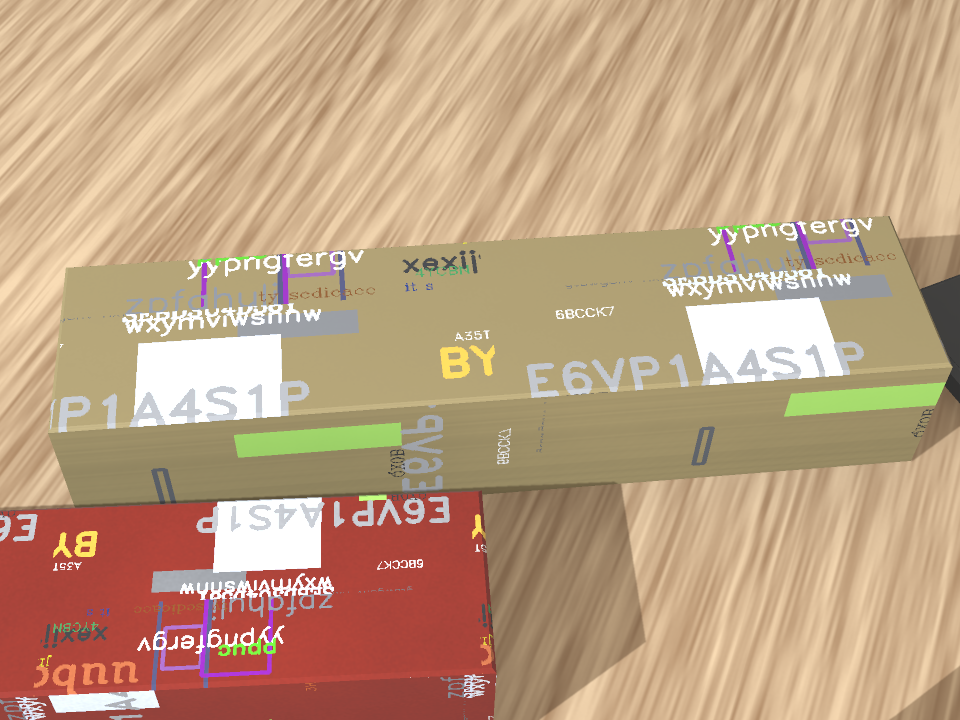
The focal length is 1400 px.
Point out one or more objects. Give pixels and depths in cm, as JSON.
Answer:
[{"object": "box", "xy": [494, 365], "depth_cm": 30.7}]

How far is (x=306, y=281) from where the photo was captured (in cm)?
32.1

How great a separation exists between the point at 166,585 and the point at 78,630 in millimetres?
18

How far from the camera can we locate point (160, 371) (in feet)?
1.00

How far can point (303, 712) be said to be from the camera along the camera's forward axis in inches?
10.55

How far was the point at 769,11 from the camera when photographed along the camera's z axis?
45.2 centimetres

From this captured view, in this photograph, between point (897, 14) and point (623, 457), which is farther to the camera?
point (897, 14)

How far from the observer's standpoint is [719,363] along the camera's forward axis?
12.15 inches

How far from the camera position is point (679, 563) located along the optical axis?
31.9 centimetres

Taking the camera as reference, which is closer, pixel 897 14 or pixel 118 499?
pixel 118 499

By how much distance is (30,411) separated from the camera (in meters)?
0.34

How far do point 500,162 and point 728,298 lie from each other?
106 millimetres

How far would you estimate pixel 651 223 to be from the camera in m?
0.39

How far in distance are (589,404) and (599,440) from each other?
0.046 feet

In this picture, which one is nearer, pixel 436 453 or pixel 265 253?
pixel 436 453

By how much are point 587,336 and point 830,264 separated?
6.3 centimetres

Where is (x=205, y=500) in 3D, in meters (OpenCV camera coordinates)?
(-0.062, 0.032, 0.319)

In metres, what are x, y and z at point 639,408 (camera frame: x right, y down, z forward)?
(0.035, 0.011, 0.309)
